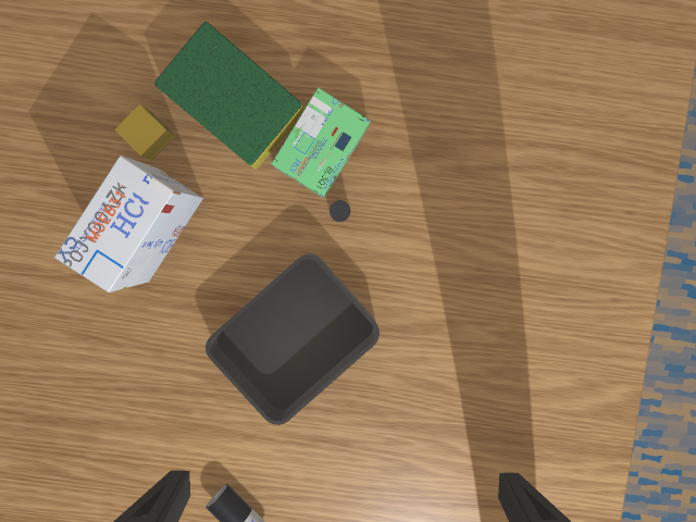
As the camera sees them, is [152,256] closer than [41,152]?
Yes

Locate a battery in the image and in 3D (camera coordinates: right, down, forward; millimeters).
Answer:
(232,507), at (-100, 212, 489)

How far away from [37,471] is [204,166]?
310 mm

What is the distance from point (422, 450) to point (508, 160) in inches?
10.68

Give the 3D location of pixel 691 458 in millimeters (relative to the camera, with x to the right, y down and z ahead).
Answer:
(755, 435, 1252)

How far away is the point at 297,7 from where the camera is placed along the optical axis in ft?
1.613

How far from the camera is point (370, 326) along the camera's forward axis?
504 mm

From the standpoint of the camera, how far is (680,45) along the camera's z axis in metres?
0.501

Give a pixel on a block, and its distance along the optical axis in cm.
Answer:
(145, 133), 46.5 cm

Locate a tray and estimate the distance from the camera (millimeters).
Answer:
(293, 339), 503 millimeters

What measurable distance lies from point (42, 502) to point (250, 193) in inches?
13.16

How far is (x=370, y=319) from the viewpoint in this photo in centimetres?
47.2

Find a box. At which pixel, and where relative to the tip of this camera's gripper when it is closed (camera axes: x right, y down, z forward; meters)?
[128,225], offset (-0.157, -0.095, 0.232)

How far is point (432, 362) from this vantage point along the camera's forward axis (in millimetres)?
510

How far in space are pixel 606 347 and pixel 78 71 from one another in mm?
525

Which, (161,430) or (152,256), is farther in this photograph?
(161,430)

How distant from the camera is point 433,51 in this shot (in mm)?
496

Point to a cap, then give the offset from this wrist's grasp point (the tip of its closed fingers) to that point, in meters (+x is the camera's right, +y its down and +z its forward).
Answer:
(339, 211), offset (-0.006, -0.111, 0.296)

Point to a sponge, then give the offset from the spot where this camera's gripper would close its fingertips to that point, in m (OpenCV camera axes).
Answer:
[230, 95], offset (-0.094, -0.204, 0.282)

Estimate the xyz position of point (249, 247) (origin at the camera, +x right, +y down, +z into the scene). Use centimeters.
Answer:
(-8.7, -1.2, 50.1)

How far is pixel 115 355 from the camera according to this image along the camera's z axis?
0.504 metres

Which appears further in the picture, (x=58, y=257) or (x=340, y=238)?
(x=340, y=238)

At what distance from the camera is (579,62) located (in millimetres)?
499
